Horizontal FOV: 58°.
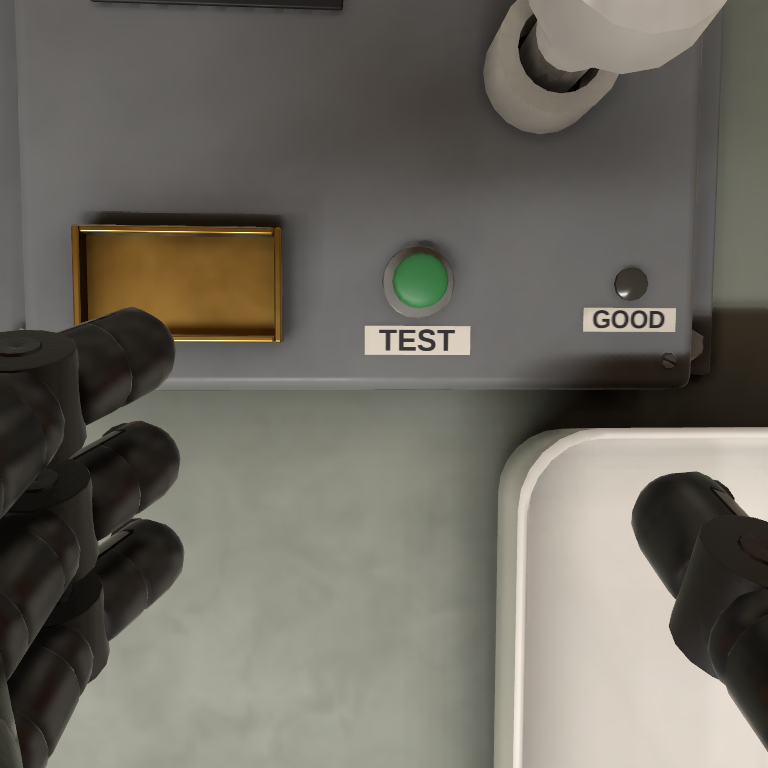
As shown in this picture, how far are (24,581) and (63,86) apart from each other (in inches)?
9.45

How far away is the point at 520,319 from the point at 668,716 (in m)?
0.219

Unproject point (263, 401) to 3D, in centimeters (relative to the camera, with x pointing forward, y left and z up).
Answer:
(32.4, 5.7, -0.8)

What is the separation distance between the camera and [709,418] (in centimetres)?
33.9

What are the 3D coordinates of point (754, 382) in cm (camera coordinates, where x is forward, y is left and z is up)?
(33.9, -18.2, 0.1)

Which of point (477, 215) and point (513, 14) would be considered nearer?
point (513, 14)

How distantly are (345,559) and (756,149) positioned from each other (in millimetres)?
279

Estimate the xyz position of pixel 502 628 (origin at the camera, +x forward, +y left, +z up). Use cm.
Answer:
(30.2, -5.2, -10.7)

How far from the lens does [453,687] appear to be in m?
0.341

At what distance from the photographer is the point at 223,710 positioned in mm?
334

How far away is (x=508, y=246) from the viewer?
286mm

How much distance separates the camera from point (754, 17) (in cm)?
32.6

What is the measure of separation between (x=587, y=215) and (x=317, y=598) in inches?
8.45

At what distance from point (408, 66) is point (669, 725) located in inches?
13.17

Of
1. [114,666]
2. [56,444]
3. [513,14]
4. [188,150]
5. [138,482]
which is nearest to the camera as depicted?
[56,444]

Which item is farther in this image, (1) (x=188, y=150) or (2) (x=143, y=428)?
(1) (x=188, y=150)

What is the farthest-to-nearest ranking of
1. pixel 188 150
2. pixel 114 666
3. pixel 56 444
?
pixel 114 666, pixel 188 150, pixel 56 444

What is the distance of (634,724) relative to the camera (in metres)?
0.344

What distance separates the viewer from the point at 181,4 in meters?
0.270

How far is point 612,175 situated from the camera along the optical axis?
0.287 meters

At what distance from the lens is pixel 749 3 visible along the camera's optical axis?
32.5cm

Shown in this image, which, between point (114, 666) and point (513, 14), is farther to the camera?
point (114, 666)

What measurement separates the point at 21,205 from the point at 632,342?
0.893ft
